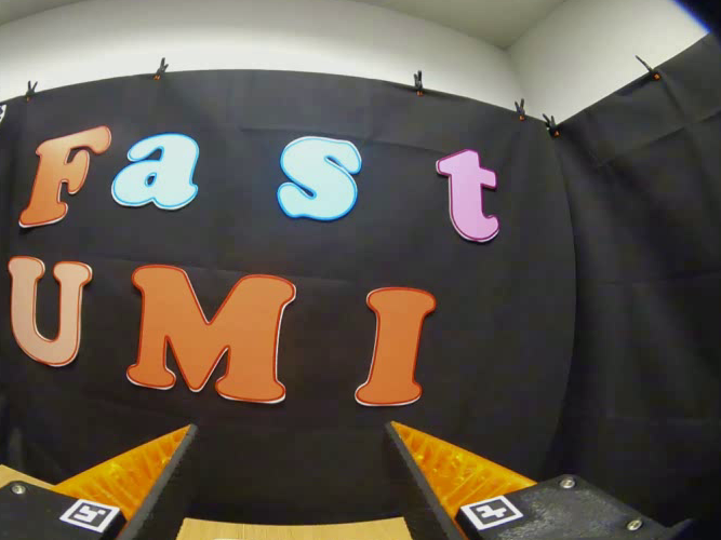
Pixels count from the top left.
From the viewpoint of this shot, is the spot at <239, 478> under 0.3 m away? no
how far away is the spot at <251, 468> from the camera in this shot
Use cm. 65.0 cm
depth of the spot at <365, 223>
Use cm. 79.6 cm
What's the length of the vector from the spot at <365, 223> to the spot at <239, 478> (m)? 0.738 m
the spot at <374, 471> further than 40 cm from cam yes
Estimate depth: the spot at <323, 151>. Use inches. 31.8 in
